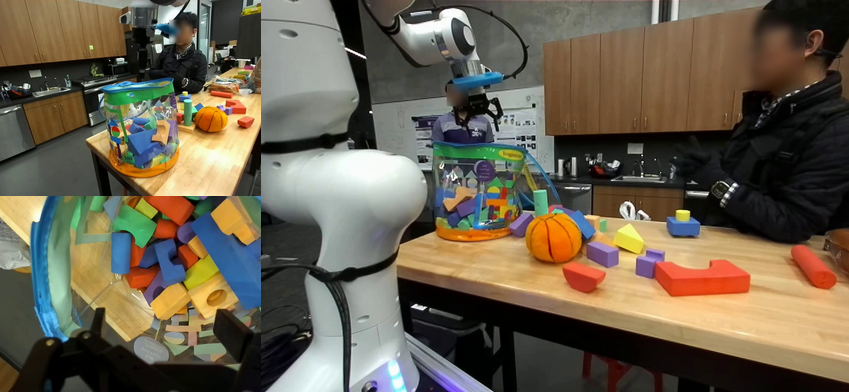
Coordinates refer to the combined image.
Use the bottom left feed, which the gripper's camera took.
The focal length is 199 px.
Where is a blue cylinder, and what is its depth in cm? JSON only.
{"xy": [121, 253], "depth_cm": 38.0}
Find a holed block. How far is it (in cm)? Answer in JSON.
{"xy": [202, 304], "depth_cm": 37.4}
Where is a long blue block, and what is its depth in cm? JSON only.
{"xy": [232, 263], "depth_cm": 30.7}
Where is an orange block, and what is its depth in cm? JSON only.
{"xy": [171, 300], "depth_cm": 38.9}
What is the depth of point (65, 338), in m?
0.28
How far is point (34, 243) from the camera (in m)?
0.22
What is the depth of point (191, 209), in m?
0.33
